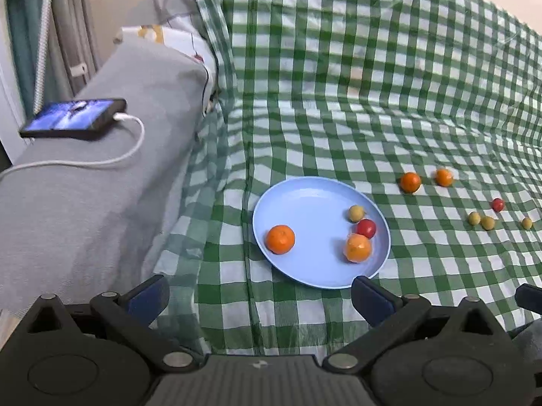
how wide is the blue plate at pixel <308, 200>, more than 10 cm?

Yes

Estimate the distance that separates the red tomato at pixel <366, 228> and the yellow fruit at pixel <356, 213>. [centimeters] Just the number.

3.2

